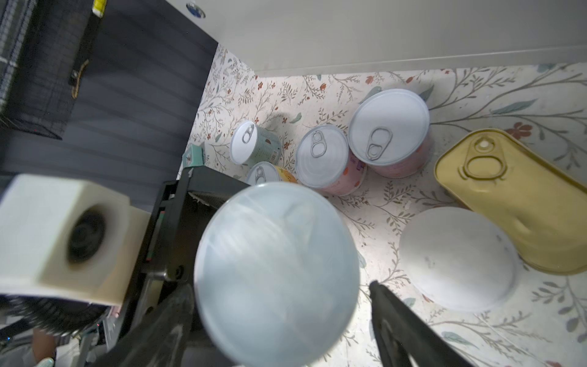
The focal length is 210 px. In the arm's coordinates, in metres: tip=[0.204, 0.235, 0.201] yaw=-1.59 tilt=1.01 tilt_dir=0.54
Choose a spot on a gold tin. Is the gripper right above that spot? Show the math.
Gold tin: at (508, 190)
Spot straight below the gripper: (280, 296)
Offset right in the image ≈ 0.104 m
Offset up in the image ≈ 0.057 m
Image right, in the arm's axes = (cos(yaw), sin(yaw)) = (cos(-1.59), sin(-1.59)) = (-0.019, -1.000)
Image up, in the arm's axes = (-sin(yaw), cos(yaw)) = (1.000, -0.019)
Move = offset right · image right + offset up · image up = 0.104 · (-0.019, -1.000) + 0.057 · (1.000, -0.019) = (0.055, -0.105) m
Target = tip + move = (0.204, 0.235) + (0.055, -0.105) = (0.259, 0.130) m
Length of the move = √(0.055² + (-0.105)²) = 0.119 m
Lined up (within 0.02 m)? 0.119 ≥ 0.02, so no
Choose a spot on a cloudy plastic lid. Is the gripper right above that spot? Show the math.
Cloudy plastic lid: at (276, 270)
Spot straight below the gripper: (280, 296)
Offset right in the image ≈ 0.002 m
Offset up in the image ≈ 0.011 m
Image right, in the arm's axes = (cos(yaw), sin(yaw)) = (cos(-1.59), sin(-1.59)) = (-0.019, -1.000)
Image up, in the arm's axes = (-sin(yaw), cos(yaw)) = (1.000, -0.019)
Move = offset right · image right + offset up · image up = 0.002 · (-0.019, -1.000) + 0.011 · (1.000, -0.019) = (0.011, -0.002) m
Target = tip + move = (0.204, 0.235) + (0.011, -0.002) = (0.215, 0.233) m
Length of the move = √(0.011² + (-0.002)²) = 0.011 m
Lined up (within 0.02 m)? 0.011 < 0.02, so yes
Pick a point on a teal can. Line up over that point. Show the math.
Teal can: at (254, 143)
Spot straight below the gripper: (280, 296)
Offset right in the image ≈ -0.159 m
Offset up in the image ≈ 0.180 m
Image right, in the arm's axes = (cos(yaw), sin(yaw)) = (cos(-1.59), sin(-1.59)) = (-0.019, -1.000)
Image up, in the arm's axes = (-sin(yaw), cos(yaw)) = (1.000, -0.019)
Move = offset right · image right + offset up · image up = -0.159 · (-0.019, -1.000) + 0.180 · (1.000, -0.019) = (0.183, 0.156) m
Target = tip + move = (0.204, 0.235) + (0.183, 0.156) = (0.387, 0.391) m
Length of the move = √(0.183² + 0.156²) = 0.240 m
Lined up before moving (within 0.02 m)? 0.240 ≥ 0.02, so no
